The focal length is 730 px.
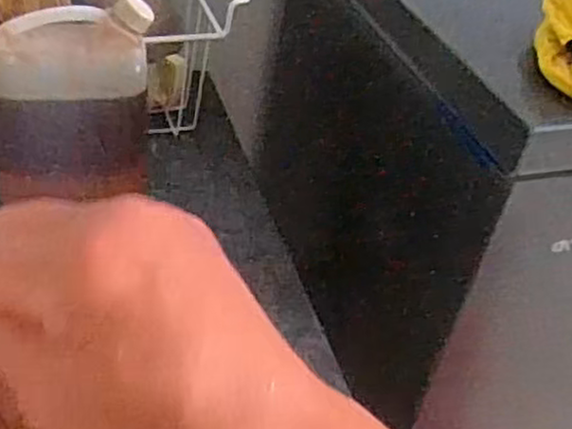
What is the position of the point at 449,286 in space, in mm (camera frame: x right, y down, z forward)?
(154, 67, 723)

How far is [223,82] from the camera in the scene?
1211mm

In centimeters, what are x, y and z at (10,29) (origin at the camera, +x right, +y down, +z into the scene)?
(-26.6, -17.8, 68.0)

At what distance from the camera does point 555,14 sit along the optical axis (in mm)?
675

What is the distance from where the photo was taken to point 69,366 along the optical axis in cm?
18.5

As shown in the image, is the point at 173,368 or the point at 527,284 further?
the point at 527,284

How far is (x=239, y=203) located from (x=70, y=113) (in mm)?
230

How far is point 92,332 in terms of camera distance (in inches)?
7.28

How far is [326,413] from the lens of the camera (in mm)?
212

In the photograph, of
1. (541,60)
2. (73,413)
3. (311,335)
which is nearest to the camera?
(73,413)

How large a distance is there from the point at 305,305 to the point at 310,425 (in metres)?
0.54

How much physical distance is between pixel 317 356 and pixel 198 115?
373 millimetres

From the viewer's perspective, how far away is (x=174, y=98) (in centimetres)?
90.7

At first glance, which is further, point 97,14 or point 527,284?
point 527,284

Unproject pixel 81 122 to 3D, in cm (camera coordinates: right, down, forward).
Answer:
(-20.2, -9.0, 70.7)

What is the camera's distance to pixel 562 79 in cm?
63.4

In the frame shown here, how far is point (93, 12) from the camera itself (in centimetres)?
68.9

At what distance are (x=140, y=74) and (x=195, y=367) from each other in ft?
1.87

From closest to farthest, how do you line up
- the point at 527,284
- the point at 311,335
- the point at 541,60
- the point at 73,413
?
the point at 73,413
the point at 541,60
the point at 311,335
the point at 527,284

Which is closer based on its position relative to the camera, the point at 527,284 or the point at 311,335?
the point at 311,335

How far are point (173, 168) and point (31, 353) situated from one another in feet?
2.32

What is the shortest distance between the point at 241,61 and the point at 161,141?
33.4 centimetres

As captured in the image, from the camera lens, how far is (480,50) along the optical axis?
1.28m
